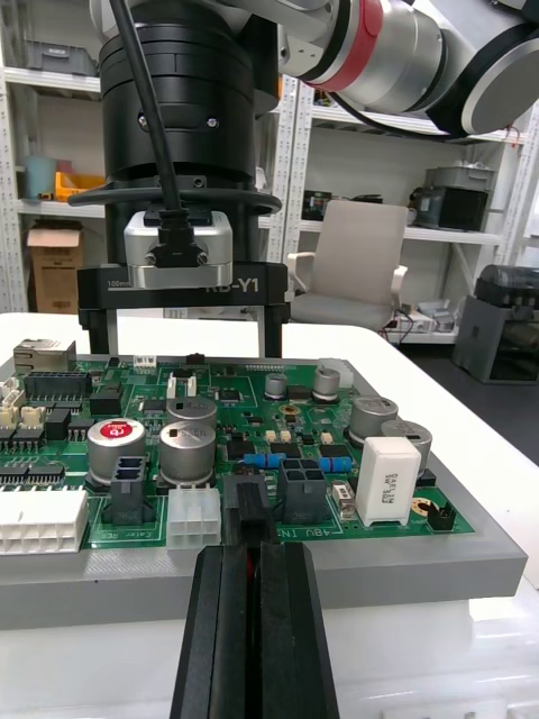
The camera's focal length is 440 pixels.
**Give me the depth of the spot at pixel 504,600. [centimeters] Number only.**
14.9

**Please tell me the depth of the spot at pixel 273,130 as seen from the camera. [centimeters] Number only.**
261.0

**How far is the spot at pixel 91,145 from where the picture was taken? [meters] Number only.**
2.572

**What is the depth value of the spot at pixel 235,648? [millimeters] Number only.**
77

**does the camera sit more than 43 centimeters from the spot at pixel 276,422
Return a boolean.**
False

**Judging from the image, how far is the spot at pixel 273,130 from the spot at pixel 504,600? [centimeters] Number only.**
284.9

